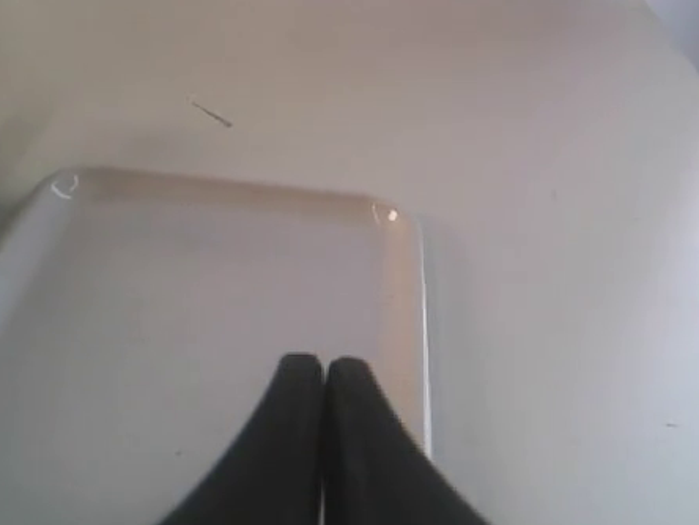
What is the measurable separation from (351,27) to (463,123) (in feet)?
0.522

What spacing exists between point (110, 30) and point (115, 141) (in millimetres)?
159

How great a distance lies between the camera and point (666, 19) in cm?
69.9

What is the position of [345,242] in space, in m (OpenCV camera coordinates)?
(-0.002, -0.011, 0.405)

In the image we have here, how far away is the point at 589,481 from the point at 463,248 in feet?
0.454

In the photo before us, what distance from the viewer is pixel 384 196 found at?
0.440 metres

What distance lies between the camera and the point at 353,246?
0.403 metres

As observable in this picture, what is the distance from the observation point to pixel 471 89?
546 mm

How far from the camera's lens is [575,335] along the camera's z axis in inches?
14.45

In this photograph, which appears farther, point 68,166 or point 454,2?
point 454,2

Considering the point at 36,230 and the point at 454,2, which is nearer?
the point at 36,230

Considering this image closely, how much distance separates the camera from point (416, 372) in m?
0.342

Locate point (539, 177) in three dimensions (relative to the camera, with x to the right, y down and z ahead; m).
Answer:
(0.113, -0.051, 0.465)

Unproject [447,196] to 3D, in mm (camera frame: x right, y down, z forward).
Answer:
(56, -38, 444)

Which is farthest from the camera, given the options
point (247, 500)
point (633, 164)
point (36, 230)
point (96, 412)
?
point (633, 164)

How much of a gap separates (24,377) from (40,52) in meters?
0.303

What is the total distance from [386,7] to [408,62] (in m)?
0.100

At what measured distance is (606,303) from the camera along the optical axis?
38.6 cm

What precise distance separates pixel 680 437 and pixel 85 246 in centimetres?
28.3

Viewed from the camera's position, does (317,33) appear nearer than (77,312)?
No

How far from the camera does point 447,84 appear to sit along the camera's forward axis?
54.8 cm

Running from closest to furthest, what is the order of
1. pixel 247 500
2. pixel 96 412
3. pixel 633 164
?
1. pixel 247 500
2. pixel 96 412
3. pixel 633 164

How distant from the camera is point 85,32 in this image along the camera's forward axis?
569 millimetres
